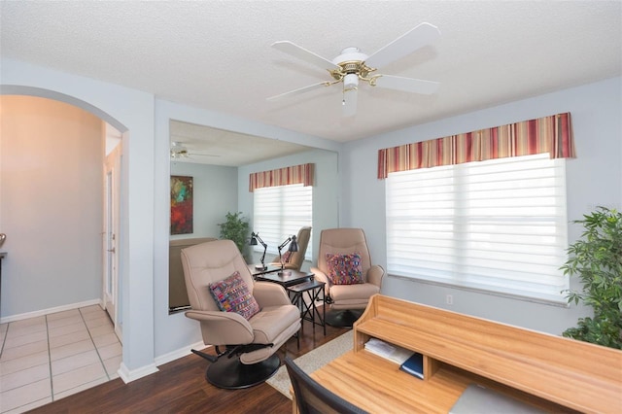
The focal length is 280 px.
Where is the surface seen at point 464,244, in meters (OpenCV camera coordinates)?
(1.79, 0.44, 3.28)

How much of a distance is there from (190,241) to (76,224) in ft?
8.06

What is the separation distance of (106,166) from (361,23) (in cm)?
404

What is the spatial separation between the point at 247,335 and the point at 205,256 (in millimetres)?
818

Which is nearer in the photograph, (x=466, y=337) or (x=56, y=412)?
(x=466, y=337)

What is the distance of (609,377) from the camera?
38.6 inches

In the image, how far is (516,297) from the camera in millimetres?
2865

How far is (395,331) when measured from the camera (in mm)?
1372

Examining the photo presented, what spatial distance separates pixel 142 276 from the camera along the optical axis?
245 centimetres

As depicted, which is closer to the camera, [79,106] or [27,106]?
[79,106]

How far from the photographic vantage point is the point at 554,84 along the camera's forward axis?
249cm

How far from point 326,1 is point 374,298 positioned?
1604 mm

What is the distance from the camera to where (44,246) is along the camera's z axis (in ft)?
12.4

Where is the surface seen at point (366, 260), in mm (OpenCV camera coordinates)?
(752, 726, 3777)

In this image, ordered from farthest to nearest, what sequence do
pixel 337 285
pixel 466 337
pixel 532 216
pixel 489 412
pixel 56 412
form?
pixel 337 285 > pixel 532 216 > pixel 56 412 > pixel 466 337 > pixel 489 412

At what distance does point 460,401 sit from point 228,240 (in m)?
2.29

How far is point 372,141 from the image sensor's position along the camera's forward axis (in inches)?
163

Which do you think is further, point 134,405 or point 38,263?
point 38,263

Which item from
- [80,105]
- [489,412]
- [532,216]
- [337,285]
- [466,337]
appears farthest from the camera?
[337,285]

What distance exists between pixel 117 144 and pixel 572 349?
4.27 m

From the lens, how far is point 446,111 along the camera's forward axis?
3.14 metres

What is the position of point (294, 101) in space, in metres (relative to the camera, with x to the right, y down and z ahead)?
(-0.16, -1.04, 2.77)

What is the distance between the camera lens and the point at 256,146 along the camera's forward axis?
351 centimetres
